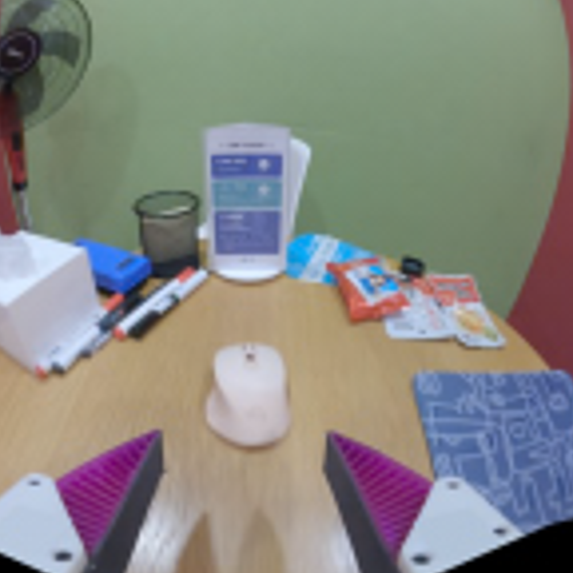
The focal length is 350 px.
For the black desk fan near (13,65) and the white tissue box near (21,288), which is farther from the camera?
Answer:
the black desk fan
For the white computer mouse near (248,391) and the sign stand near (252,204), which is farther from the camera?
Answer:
the sign stand
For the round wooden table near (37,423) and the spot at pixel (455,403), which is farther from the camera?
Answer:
the spot at pixel (455,403)
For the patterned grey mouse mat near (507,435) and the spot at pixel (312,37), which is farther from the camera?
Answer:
the spot at pixel (312,37)
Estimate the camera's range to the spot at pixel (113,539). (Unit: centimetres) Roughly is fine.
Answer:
7cm
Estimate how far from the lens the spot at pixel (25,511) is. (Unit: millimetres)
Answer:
60mm
